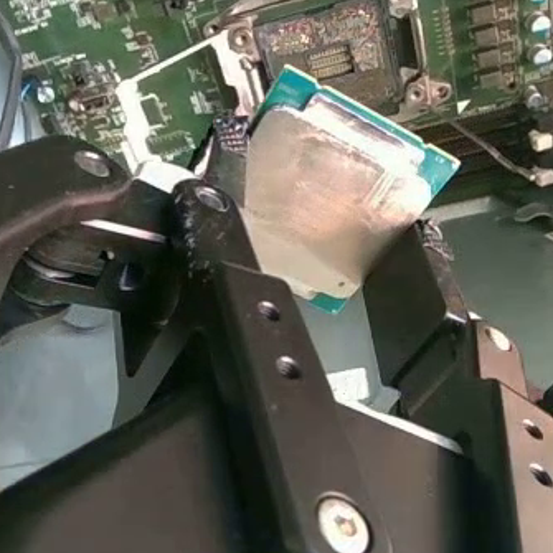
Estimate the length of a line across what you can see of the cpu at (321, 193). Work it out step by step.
Actual span ≈ 3.9 cm
Opposite edges: (247, 151), (394, 236)
Span in the image = sqrt((394 - 247)^2 + (236 - 151)^2) = 170 px
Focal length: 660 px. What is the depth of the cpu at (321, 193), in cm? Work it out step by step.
Depth = focal length * actual span / span in the image = 660 * 3.9 / 170 = 15.1 cm
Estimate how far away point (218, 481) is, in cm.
6.8
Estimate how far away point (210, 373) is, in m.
0.082
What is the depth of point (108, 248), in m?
0.103
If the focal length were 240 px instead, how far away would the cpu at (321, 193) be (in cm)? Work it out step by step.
Depth = focal length * actual span / span in the image = 240 * 3.9 / 170 = 5.5 cm
